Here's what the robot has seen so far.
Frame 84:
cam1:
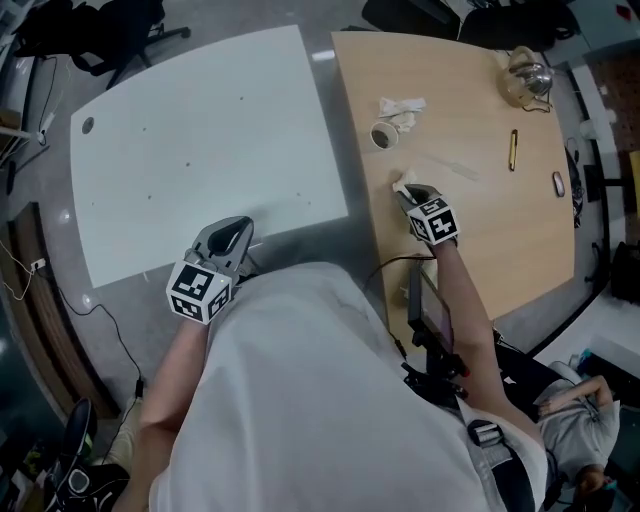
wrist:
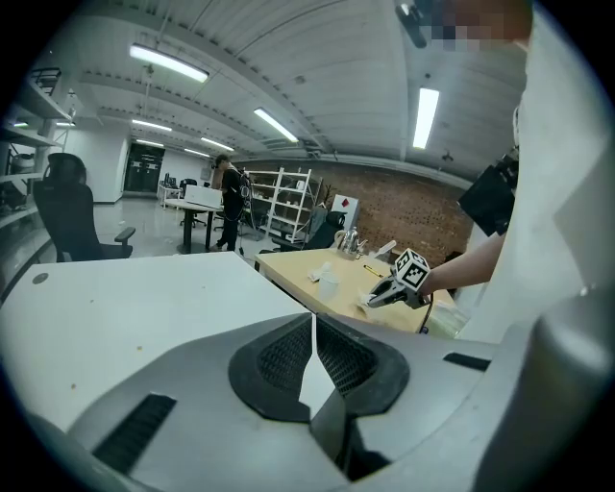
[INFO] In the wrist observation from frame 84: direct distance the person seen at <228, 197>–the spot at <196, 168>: 4.57 m
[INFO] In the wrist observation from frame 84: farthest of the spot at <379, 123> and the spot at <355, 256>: the spot at <379, 123>
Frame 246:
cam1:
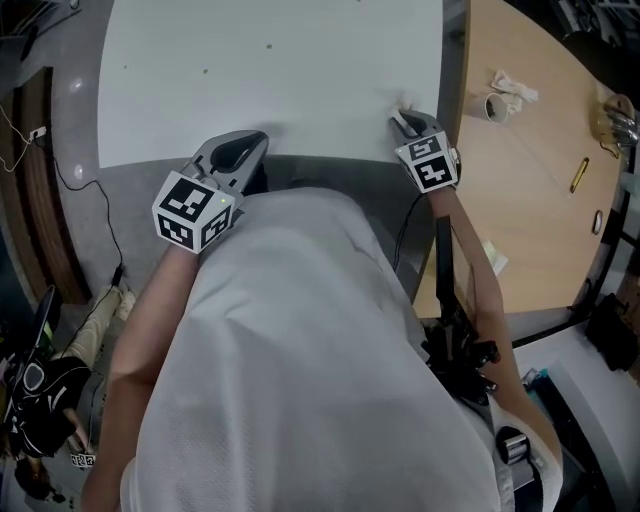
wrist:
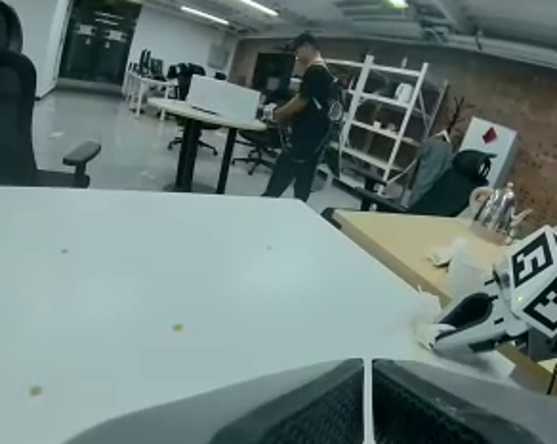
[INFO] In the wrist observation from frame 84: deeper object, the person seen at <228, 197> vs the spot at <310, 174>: the spot at <310, 174>
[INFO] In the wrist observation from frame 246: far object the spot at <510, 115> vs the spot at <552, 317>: the spot at <510, 115>
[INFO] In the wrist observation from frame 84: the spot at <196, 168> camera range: 4.30 m
